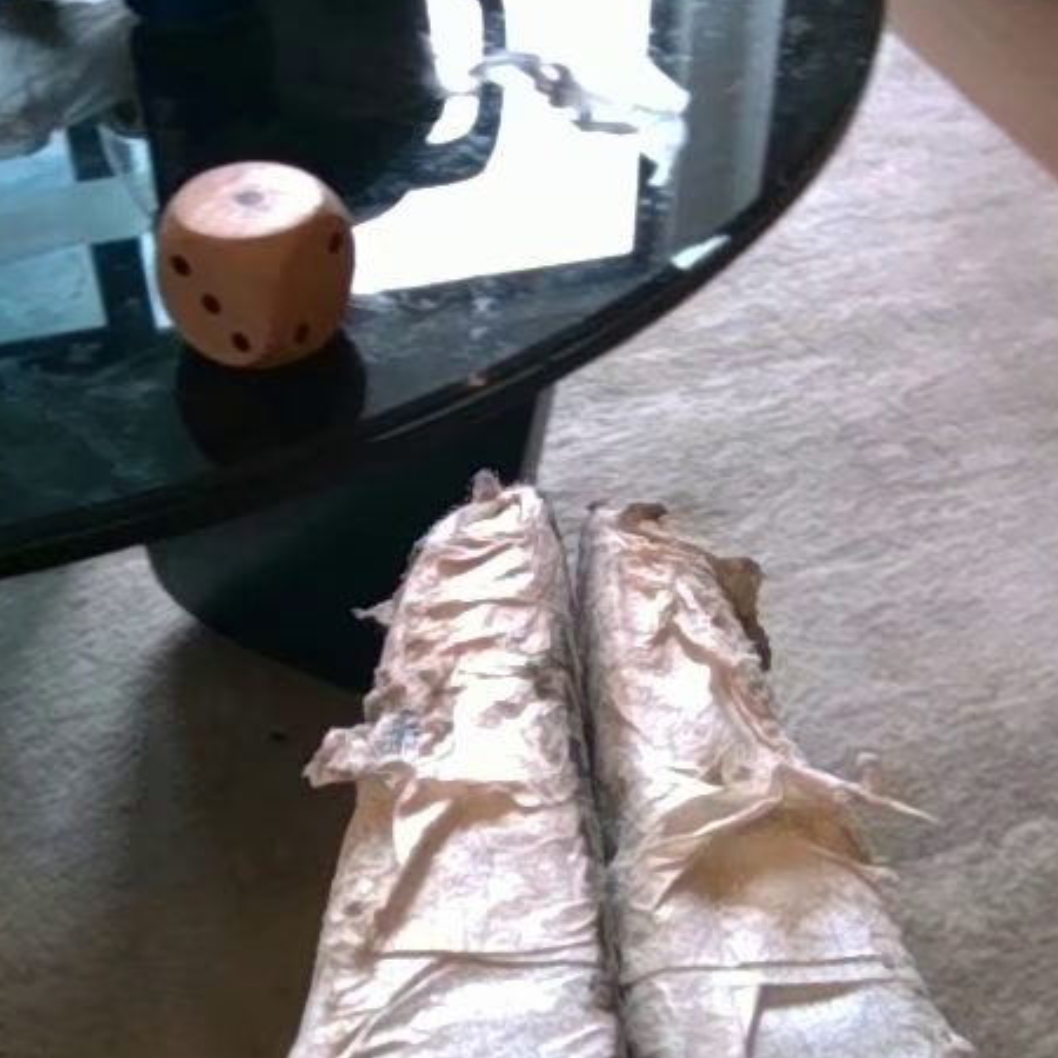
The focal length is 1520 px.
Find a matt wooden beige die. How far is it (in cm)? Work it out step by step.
Pixel: (257, 233)
Opposite edges: (256, 163), (256, 367)
Span in pixels = 367 - 163 = 204 px
True span ≈ 6.7 cm
Distance = focal length * true span / span in pixels = 1520 * 6.7 / 204 = 49.9 cm
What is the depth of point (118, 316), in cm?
53.2
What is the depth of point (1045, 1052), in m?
0.809
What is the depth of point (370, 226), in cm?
56.9
